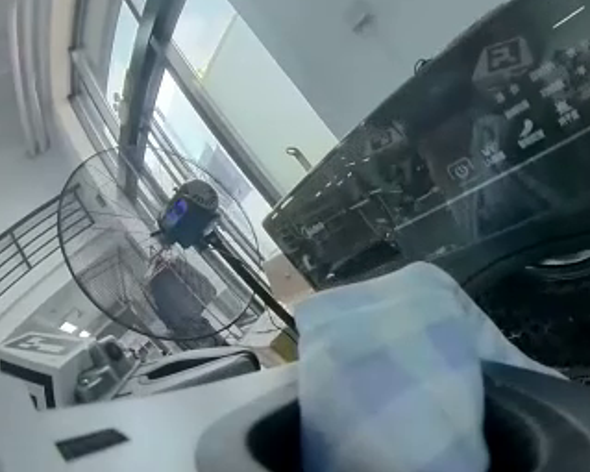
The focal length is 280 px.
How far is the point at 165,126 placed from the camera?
247.0 centimetres

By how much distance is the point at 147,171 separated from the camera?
3127 mm

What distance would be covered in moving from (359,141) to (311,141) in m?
1.411

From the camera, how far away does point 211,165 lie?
89.97 inches

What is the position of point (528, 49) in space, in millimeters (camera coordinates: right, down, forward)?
(124, -110, 100)

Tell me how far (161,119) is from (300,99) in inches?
63.81

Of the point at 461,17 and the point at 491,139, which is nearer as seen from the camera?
the point at 491,139

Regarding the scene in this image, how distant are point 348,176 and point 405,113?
0.264 feet

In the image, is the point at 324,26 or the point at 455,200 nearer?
the point at 455,200

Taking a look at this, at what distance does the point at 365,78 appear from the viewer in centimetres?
87.4

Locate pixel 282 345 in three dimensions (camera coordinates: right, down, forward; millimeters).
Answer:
(-70, 460, 1189)

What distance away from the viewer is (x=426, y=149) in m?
0.176

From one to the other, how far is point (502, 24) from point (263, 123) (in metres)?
1.736

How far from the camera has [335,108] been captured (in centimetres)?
101.3

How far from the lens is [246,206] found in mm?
2287

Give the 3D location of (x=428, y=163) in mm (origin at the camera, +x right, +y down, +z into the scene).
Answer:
(95, -53, 181)

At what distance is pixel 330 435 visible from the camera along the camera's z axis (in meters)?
0.067

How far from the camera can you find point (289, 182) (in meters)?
1.859

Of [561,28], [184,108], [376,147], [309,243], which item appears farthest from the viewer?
[184,108]

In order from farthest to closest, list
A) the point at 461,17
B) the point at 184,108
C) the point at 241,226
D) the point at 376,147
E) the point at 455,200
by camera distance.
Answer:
the point at 241,226
the point at 184,108
the point at 461,17
the point at 376,147
the point at 455,200

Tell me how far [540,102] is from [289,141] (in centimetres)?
163.2

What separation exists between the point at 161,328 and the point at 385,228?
4.797 meters

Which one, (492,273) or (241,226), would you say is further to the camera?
(241,226)
